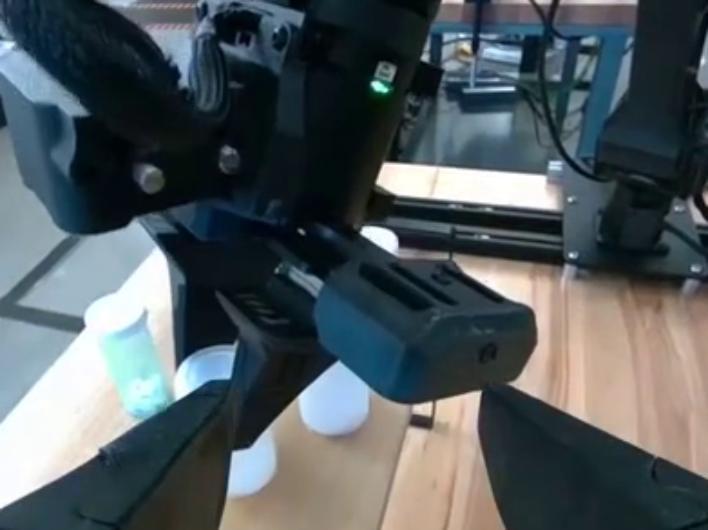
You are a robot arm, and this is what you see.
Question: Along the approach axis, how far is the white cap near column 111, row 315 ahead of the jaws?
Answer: 14.8 cm

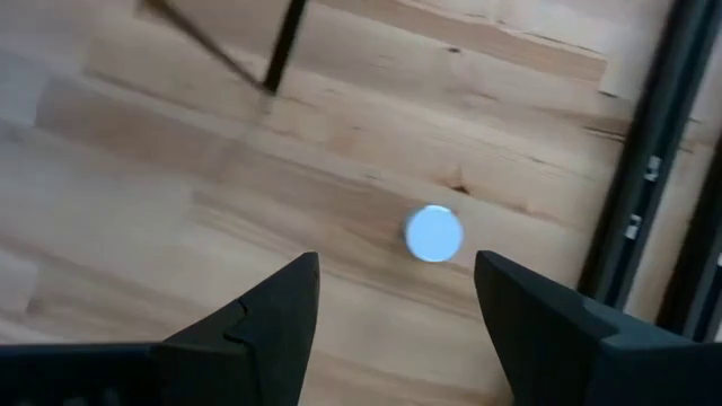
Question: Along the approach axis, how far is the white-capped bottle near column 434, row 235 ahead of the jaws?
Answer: 6.8 cm

